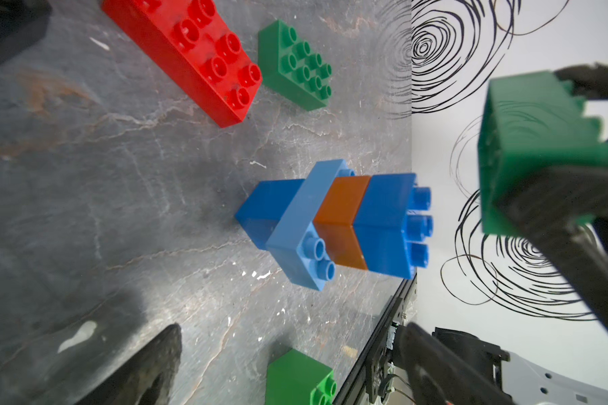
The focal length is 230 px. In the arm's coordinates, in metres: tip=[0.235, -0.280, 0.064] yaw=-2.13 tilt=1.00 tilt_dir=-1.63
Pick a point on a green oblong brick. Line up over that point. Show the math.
Green oblong brick: at (536, 147)
Where the gripper would land: (210, 297)
Error right in the picture ≈ 0.017 m
Error up in the picture ≈ 0.066 m
Picture right, in the arm's axes = (cos(yaw), sin(yaw)) = (cos(-2.13), sin(-2.13)) = (-0.531, -0.848)
Picture up, in the arm's axes = (-sin(yaw), cos(yaw)) = (0.848, -0.531)
Move = error right × picture right + error up × picture up = 0.017 × (-0.531, -0.848) + 0.066 × (0.848, -0.531) = (0.047, -0.049) m
Goal = tip + move = (0.235, -0.280) + (0.047, -0.049) = (0.282, -0.329) m
Distance to move = √(0.047² + (-0.049)²) = 0.068 m
Lined up before moving (within 0.02 m)? 0.068 ≥ 0.02, so no
